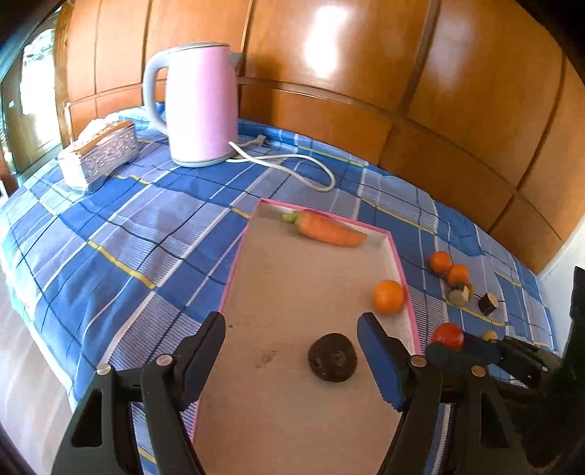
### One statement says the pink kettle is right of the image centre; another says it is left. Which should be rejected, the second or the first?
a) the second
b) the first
b)

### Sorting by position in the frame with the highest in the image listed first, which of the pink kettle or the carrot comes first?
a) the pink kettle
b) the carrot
a)

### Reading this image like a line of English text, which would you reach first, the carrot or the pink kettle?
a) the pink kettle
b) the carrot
a)

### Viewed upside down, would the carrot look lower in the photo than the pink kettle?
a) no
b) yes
a)

